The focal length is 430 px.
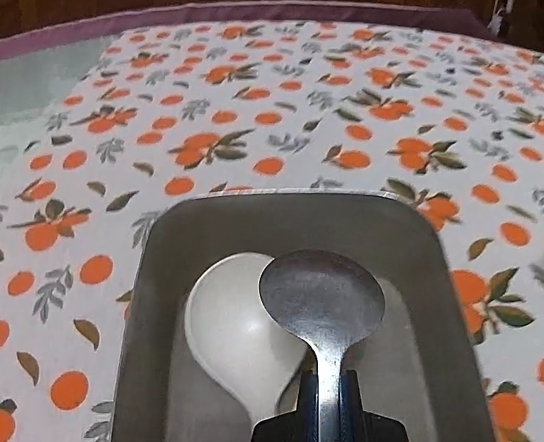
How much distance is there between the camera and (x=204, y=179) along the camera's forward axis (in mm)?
286

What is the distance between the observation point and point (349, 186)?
27.8cm

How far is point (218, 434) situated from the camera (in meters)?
0.160

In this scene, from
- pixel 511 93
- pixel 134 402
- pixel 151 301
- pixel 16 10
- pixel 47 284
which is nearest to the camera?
pixel 134 402

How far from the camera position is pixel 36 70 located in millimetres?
497

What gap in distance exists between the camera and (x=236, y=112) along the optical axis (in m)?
0.354

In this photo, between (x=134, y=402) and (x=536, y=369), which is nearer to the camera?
(x=134, y=402)

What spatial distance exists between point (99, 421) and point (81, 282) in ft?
0.283

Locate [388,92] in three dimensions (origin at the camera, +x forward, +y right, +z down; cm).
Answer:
(38.4, 10.8, -12.6)

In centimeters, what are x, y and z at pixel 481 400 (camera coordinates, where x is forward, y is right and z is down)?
(11.8, 6.8, 5.8)

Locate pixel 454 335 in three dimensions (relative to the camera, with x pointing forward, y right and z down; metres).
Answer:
(0.145, 0.069, 0.042)

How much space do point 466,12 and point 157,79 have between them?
1.000m

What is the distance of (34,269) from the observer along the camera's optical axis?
0.234 m

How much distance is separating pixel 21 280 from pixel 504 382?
27.6 cm

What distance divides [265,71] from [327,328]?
0.343m

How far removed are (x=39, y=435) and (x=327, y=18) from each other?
3.221ft

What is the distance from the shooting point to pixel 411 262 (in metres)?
0.190

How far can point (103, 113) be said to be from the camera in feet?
1.215

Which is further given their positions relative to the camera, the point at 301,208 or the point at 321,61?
the point at 321,61

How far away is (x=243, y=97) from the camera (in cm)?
37.4

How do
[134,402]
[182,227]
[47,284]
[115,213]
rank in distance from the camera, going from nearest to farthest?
[134,402], [182,227], [47,284], [115,213]

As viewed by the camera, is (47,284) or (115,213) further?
(115,213)

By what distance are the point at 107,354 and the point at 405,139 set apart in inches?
10.31
